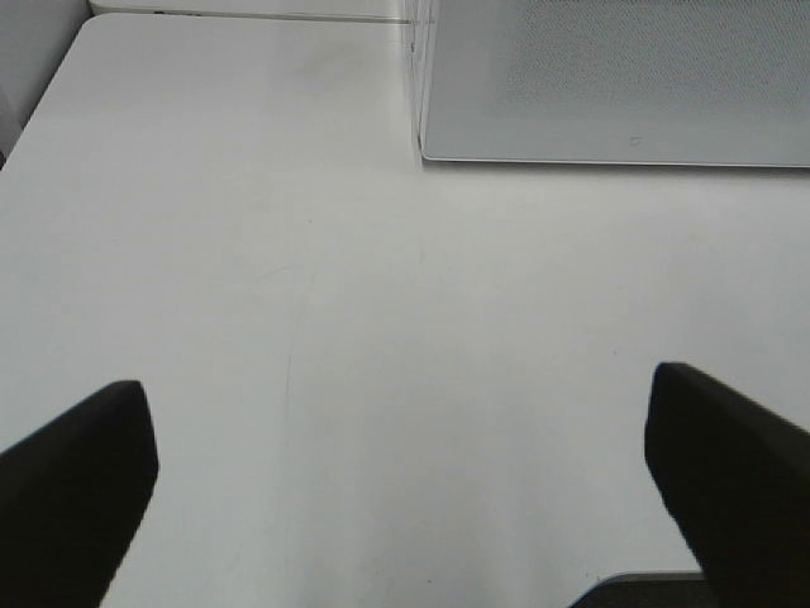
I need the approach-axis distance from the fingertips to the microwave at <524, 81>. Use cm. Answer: 39.1
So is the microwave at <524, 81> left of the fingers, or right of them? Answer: right
